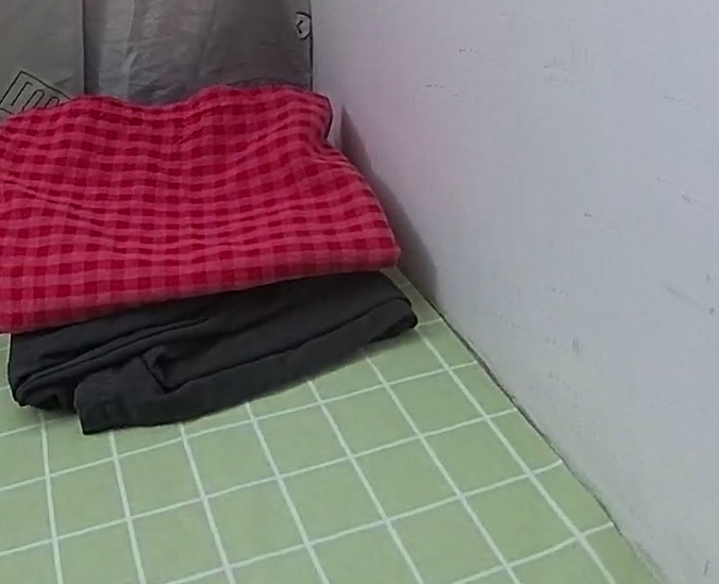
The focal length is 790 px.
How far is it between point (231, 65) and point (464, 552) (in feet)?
1.416

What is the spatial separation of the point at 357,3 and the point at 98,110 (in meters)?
0.202

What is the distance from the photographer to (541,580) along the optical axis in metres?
0.329

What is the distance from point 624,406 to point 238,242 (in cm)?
25.8

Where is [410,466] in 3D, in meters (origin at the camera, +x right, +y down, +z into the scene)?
(0.026, 0.088, 0.392)

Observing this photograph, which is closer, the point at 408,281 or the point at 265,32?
the point at 408,281

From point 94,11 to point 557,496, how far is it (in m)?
0.467

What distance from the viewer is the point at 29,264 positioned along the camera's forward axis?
0.457m

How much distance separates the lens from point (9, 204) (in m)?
0.492

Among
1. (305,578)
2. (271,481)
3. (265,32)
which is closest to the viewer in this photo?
(305,578)

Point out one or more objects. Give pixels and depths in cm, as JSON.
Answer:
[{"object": "folded dark grey garment", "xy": [213, 349], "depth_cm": 45.1}, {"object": "folded red checked garment", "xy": [170, 205], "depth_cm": 52.6}]

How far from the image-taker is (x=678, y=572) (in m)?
0.306

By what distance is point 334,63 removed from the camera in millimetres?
565

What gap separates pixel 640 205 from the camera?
29.4cm

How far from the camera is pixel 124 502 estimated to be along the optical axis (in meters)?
0.375

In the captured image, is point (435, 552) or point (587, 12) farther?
point (435, 552)

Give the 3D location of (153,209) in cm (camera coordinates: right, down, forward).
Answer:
(-13.7, -5.9, 51.9)

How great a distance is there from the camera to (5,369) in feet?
1.546
